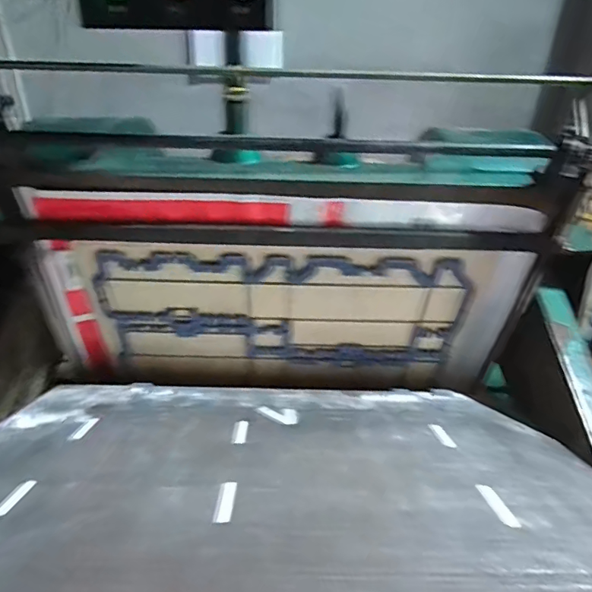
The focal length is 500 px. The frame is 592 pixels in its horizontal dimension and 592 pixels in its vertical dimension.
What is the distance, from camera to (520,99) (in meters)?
2.29

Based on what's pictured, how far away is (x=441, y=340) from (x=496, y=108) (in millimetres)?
1593

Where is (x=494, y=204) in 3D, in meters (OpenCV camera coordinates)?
(0.342, -0.157, 0.869)

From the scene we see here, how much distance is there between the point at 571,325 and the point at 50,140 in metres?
0.98

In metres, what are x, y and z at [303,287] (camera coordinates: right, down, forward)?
(0.015, -0.016, 0.969)

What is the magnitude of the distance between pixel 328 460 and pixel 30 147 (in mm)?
674

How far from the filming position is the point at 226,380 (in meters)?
1.18

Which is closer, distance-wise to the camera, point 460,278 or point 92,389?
point 460,278

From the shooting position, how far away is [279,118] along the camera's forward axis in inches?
55.96

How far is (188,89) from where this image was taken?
1548 millimetres

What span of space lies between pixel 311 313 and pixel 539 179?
472 millimetres

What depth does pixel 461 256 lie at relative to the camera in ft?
3.04

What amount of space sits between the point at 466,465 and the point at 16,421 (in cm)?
77.2

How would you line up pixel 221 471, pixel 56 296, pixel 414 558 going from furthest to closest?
pixel 56 296
pixel 221 471
pixel 414 558

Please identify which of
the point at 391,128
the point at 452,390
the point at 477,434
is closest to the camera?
the point at 477,434

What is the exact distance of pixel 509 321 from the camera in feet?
3.46

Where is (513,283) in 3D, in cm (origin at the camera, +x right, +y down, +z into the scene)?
(42.4, -2.3, 97.9)

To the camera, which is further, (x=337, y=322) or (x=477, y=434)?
(x=337, y=322)

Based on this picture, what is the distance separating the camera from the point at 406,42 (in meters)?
2.12

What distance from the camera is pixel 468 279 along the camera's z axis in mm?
966

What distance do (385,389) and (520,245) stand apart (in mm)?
428

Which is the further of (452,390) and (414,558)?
(452,390)

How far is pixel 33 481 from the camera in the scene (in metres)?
0.67
